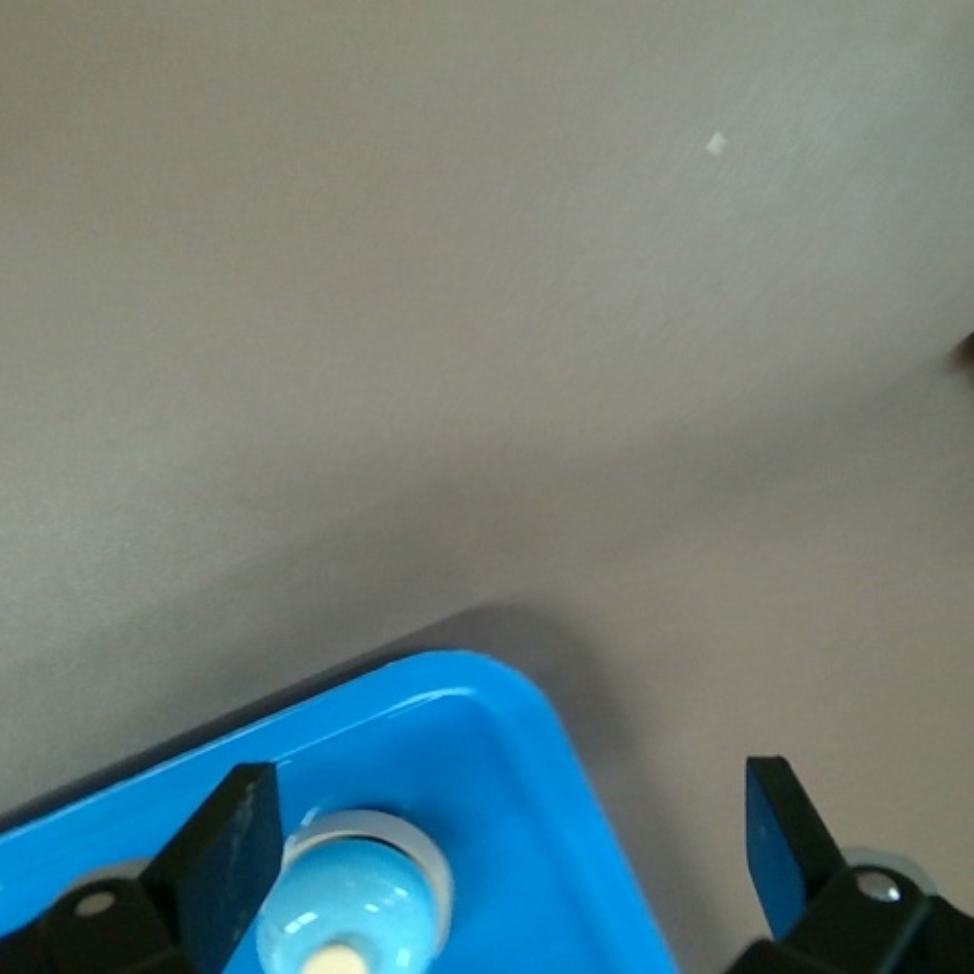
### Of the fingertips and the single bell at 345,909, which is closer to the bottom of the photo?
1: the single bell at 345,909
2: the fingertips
1

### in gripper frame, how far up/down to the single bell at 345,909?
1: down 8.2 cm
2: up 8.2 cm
1

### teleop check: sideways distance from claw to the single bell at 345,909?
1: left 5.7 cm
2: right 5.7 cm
1

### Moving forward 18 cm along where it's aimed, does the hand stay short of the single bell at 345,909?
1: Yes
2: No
2

